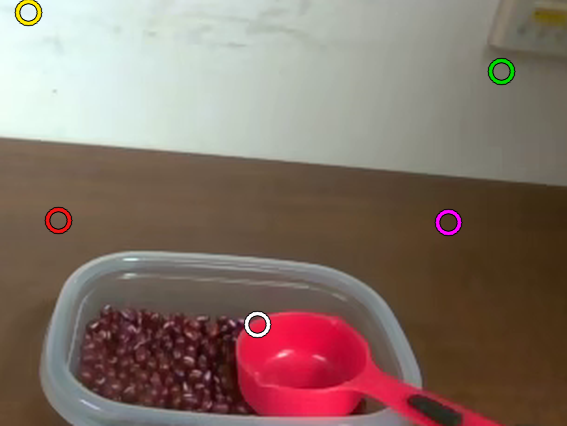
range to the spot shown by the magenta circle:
58.6cm
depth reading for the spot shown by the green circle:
63.9cm
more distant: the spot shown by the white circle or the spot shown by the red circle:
The spot shown by the red circle
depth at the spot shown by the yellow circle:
53.1cm
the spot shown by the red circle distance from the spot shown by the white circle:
24.8cm
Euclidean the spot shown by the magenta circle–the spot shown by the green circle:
17.3cm
